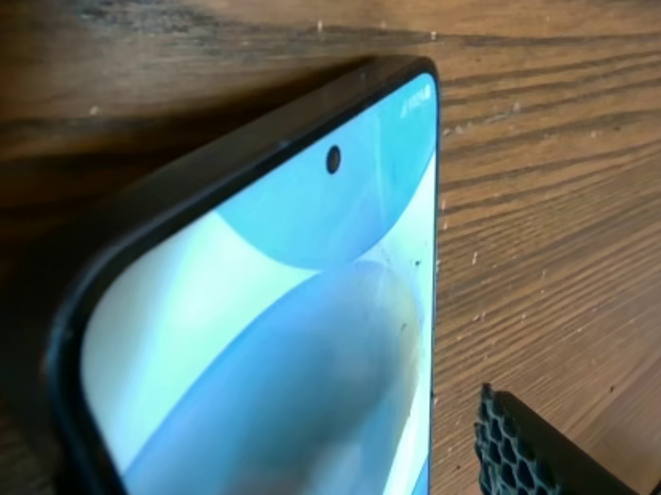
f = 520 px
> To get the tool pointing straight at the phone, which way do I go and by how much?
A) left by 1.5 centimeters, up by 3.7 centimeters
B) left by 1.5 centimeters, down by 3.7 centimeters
A)
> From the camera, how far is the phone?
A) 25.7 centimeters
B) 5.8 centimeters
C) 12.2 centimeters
B)
